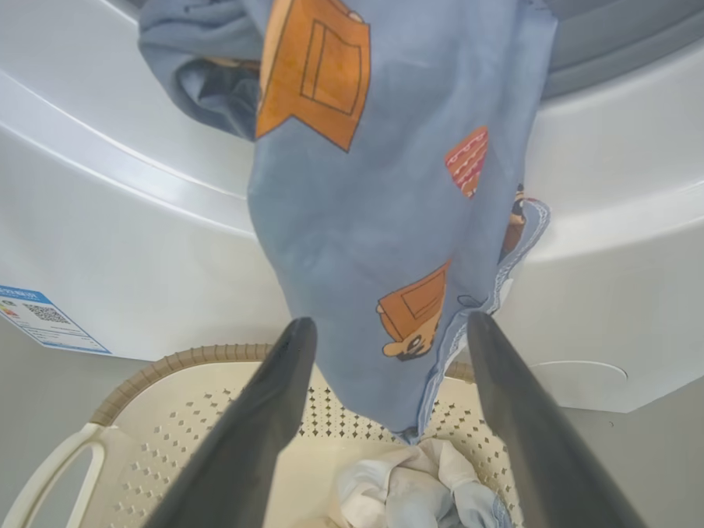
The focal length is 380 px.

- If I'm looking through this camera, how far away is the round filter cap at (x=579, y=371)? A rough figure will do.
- 292mm
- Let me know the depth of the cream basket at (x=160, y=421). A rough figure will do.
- 274mm
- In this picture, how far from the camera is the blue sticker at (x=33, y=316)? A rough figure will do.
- 329mm
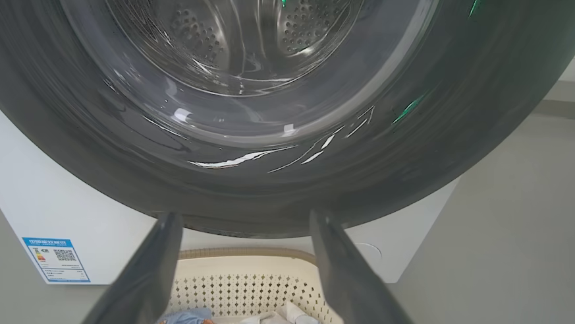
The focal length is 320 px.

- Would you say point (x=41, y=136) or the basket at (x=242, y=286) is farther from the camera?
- the basket at (x=242, y=286)
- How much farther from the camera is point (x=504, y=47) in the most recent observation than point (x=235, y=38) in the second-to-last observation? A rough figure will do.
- 170mm
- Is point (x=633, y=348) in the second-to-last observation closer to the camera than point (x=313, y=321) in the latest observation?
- yes
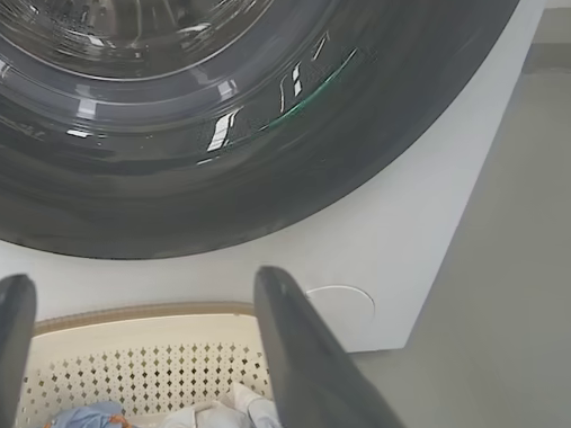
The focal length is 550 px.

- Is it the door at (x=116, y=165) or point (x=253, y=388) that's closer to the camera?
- the door at (x=116, y=165)
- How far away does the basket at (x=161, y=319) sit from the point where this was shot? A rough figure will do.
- 501mm
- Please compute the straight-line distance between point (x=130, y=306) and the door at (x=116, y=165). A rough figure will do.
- 176mm
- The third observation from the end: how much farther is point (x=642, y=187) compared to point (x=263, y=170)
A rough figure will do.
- 50mm
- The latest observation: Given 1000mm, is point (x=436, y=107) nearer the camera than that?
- yes
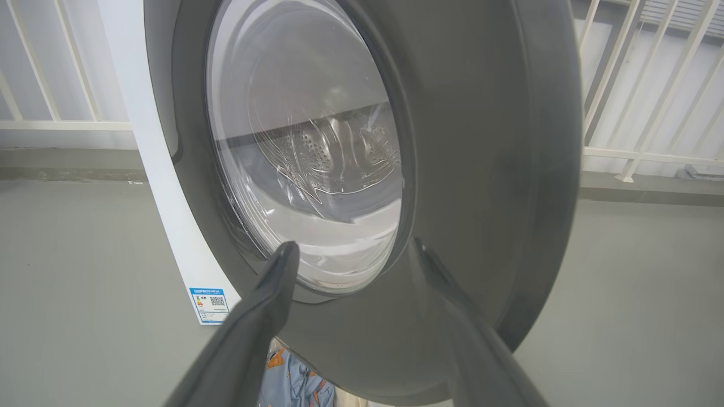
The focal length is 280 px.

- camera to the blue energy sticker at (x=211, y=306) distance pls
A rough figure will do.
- 570mm
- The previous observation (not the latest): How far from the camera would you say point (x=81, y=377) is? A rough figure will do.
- 501mm
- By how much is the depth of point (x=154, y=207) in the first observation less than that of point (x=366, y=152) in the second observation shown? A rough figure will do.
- 138mm
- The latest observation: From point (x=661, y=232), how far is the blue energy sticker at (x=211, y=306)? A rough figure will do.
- 1634mm
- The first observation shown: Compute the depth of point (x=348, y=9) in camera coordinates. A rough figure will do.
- 97mm
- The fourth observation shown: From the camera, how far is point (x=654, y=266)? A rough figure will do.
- 890mm
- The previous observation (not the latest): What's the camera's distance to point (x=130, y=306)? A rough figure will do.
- 506mm
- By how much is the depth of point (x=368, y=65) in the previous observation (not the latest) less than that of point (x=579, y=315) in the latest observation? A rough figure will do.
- 327mm
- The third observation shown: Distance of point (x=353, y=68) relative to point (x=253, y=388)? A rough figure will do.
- 329mm
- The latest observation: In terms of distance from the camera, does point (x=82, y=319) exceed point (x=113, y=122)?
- no
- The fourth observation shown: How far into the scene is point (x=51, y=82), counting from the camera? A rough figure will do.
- 1008mm
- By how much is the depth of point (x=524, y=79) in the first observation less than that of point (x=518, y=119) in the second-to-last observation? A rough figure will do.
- 1032mm
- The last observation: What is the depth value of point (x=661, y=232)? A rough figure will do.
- 1088mm
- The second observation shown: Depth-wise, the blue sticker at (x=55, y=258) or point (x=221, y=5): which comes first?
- point (x=221, y=5)
